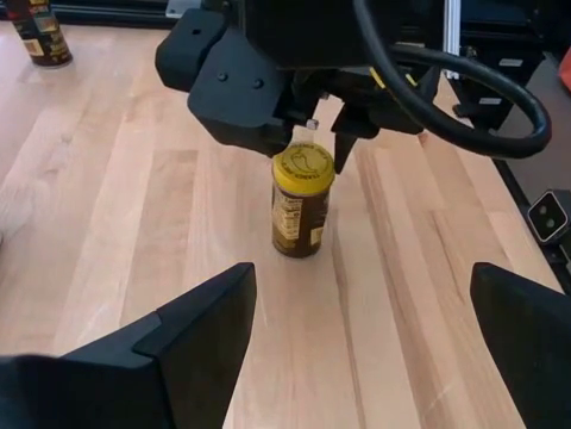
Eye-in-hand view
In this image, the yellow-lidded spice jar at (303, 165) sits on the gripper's left.
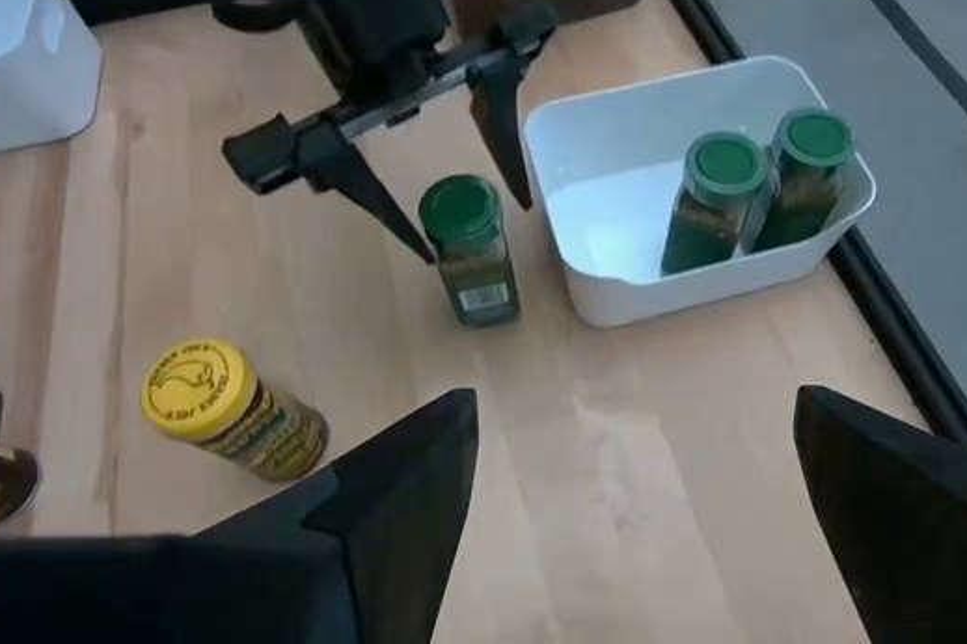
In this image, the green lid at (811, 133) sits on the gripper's right.
